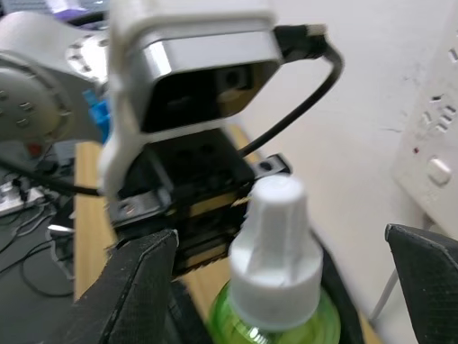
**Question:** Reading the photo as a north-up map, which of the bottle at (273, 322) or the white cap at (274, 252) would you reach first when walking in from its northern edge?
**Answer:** The white cap

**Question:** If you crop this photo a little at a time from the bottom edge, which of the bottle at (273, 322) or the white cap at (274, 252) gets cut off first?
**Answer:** The bottle

